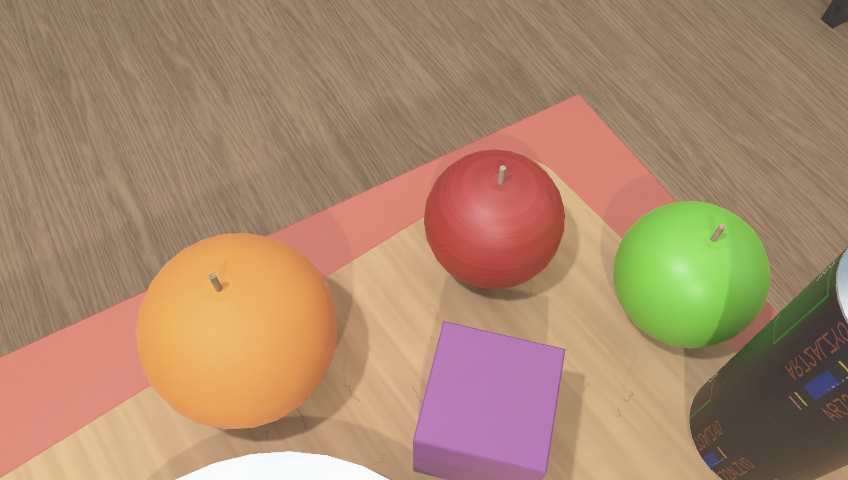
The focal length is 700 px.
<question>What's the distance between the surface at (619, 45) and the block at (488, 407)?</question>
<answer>approximately 125.6 cm</answer>
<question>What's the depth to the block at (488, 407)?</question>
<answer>approximately 26.2 cm</answer>
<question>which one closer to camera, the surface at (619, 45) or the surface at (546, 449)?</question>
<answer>the surface at (546, 449)</answer>
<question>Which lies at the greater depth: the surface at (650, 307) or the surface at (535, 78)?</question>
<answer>the surface at (535, 78)</answer>
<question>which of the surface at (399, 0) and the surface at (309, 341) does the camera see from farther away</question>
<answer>the surface at (399, 0)</answer>
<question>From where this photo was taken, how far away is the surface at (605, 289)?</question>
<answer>approximately 34.3 cm</answer>
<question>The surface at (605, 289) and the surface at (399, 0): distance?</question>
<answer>approximately 122.0 cm</answer>
